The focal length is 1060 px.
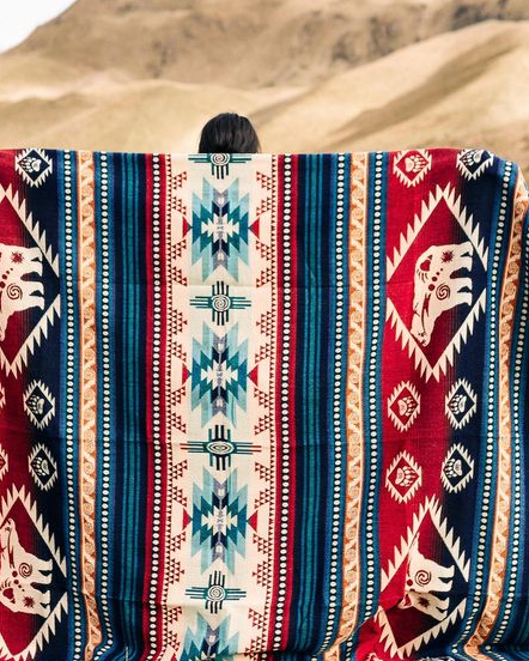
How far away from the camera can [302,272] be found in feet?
10.2

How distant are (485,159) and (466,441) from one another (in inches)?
32.7

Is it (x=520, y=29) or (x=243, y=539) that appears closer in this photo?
(x=243, y=539)

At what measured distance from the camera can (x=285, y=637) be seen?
10.4ft

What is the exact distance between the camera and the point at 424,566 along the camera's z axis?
3209 mm

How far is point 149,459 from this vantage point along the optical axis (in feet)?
10.3

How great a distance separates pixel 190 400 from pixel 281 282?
0.44 m

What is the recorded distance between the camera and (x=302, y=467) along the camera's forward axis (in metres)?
3.13

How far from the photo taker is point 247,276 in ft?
10.1

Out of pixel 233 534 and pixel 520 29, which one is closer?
pixel 233 534

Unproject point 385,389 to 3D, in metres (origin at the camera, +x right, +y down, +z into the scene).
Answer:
(0.36, 0.18, 3.15)

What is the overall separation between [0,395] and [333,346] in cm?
101

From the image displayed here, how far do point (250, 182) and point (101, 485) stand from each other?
3.28ft

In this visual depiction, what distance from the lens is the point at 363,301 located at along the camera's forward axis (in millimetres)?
3114

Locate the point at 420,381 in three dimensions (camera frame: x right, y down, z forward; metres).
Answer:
(0.46, 0.15, 3.17)

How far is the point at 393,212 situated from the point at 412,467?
76cm

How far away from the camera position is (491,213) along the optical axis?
10.3 ft

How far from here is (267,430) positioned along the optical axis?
3121mm

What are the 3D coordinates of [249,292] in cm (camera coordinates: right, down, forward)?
(-4, -11, 309)

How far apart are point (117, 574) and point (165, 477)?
329mm
